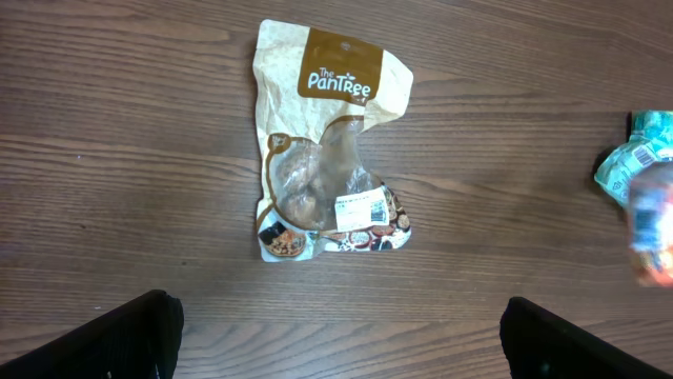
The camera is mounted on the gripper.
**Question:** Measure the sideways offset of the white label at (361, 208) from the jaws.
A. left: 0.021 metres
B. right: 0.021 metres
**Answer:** B

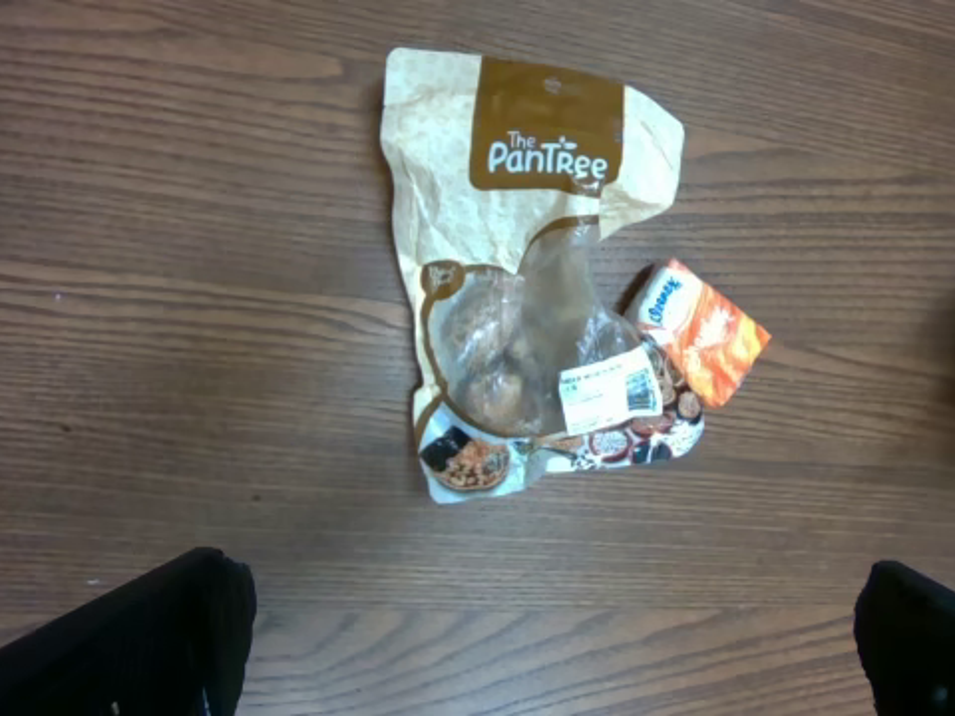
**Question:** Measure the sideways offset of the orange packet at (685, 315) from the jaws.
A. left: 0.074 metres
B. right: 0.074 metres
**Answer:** B

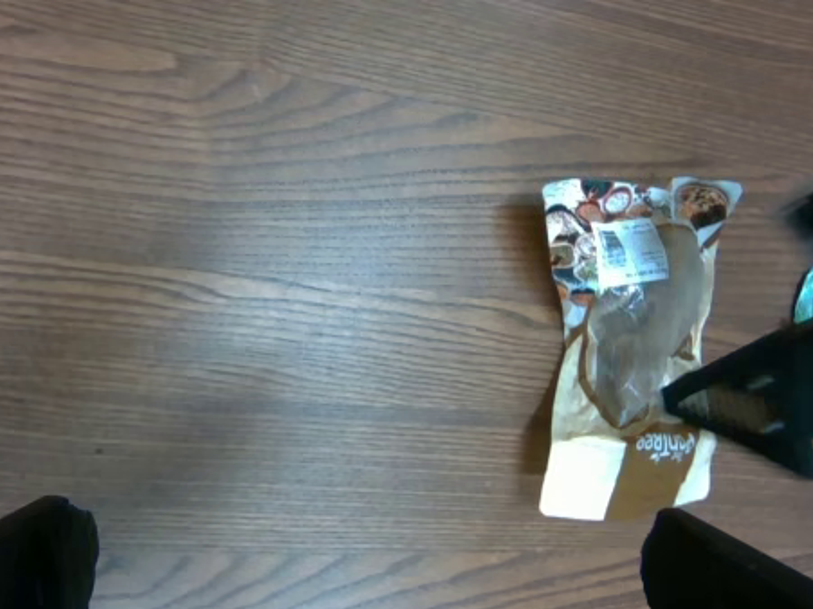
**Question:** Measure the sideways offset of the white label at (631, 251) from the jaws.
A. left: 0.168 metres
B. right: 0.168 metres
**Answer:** B

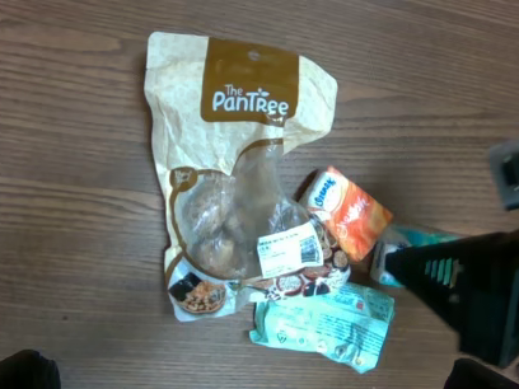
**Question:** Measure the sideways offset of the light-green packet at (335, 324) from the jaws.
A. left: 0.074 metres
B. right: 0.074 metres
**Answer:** B

